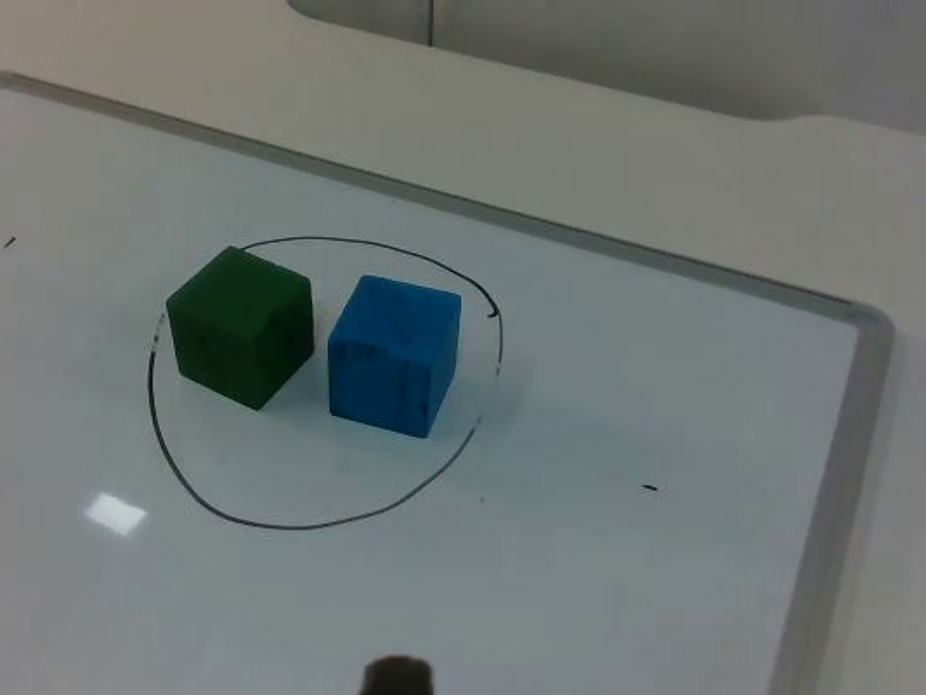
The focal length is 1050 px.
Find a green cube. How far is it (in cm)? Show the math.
Location: (241, 323)
Edges: (176, 292), (307, 358)
Size in pixels = √((307 - 176)² + (358 - 292)²) = 147 px
Physical size ≈ 7.3 cm
Depth = focal length × physical size / size in pixels = 1050 × 7.3 / 147 = 52.1 cm
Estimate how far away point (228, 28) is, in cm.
77.5
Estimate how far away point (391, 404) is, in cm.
49.1
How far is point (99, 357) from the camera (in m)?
0.540
